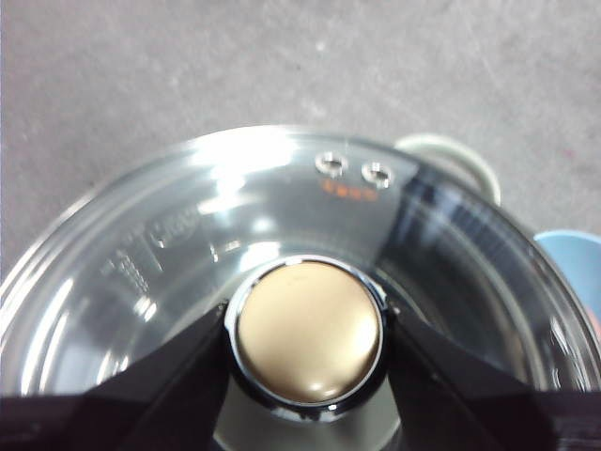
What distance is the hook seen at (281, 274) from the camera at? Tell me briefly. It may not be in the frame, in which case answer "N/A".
N/A

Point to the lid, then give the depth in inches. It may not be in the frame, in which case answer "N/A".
(188, 244), 8 inches

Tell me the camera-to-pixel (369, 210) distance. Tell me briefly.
Looks like 9 inches.

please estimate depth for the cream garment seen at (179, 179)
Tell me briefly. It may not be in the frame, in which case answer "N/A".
N/A

